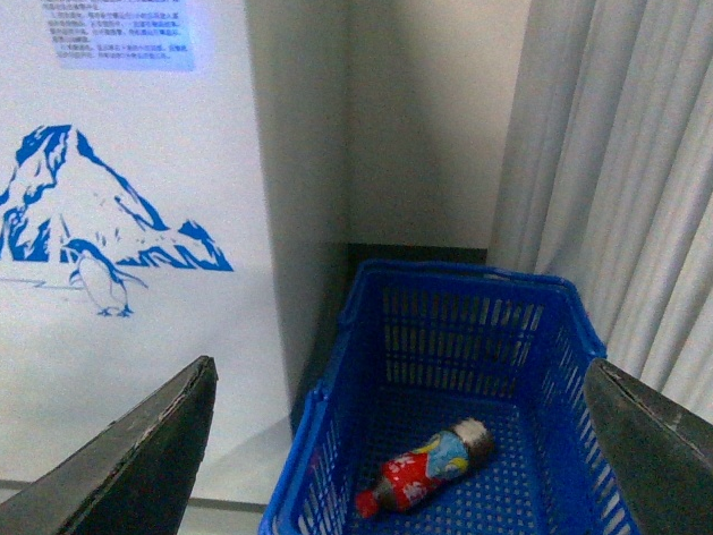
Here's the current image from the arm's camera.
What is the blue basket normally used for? It is normally used for holding or carrying items.
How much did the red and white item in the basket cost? Can't tell from the photo.
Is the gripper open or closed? The gripper is open, with a wide gap between its two fingers.
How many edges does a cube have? Twelve edges.
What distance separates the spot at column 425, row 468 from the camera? approx. 61.7 cm
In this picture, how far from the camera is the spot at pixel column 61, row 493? approx. 6.2 cm
